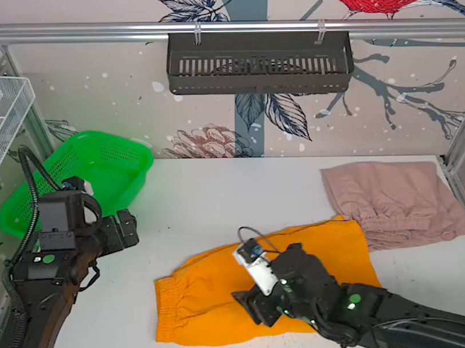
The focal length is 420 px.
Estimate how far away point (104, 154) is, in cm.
119.4
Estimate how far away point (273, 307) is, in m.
0.682
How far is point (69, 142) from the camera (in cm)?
117.9
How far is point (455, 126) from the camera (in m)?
1.181
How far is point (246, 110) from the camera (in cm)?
114.5
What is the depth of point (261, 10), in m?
0.941
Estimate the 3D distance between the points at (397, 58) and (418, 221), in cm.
40.9
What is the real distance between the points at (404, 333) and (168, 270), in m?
0.588
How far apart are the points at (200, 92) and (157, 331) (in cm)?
52.4
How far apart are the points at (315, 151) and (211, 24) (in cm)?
48.7
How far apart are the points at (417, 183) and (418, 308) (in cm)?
66.7
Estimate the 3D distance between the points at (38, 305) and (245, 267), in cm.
31.9
